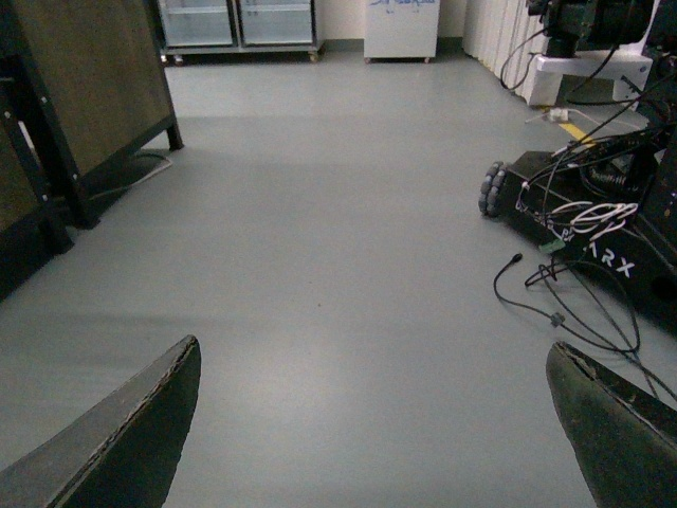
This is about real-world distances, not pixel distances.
A straight line from pixel (298, 361) to pixel (163, 403) would be 28.0 in long.
The distance from the camera to pixel (125, 476) is 2.8 in.
Pixel (324, 315) has a depth from the camera of 34.3 in.
